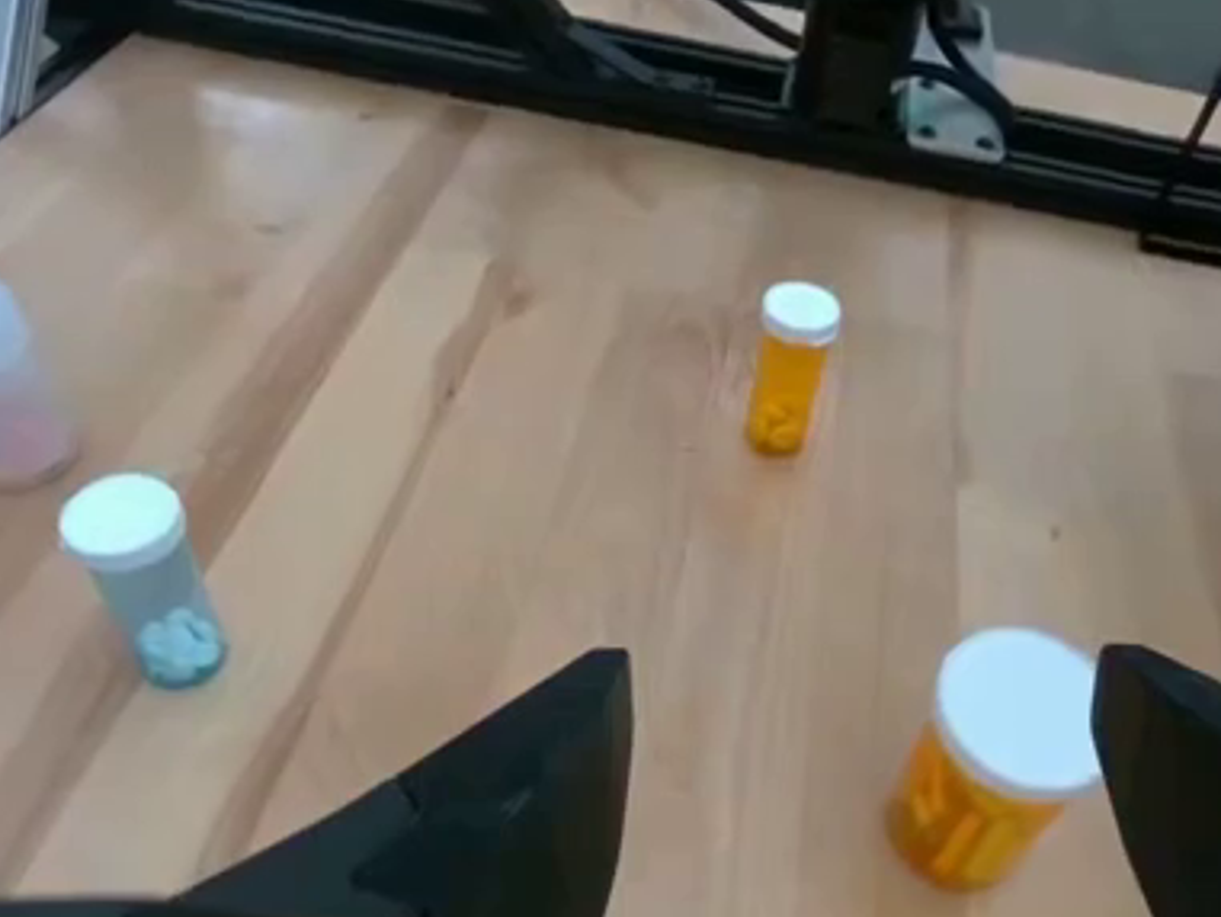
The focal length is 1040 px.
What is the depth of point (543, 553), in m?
0.34
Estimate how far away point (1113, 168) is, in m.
0.54
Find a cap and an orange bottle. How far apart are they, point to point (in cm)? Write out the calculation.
Cap: at (1017, 681), depth ≈ 25.0 cm
Orange bottle: at (1001, 764), depth ≈ 23.5 cm
Gap across the image ≈ 1.8 cm
Depth gap = 25.0 - 23.5 = 1.5 cm
Straight-line distance = √(gap across the image² + depth gap²) = √(1.8² + 1.5²) = 2.3 cm
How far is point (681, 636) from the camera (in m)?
0.32
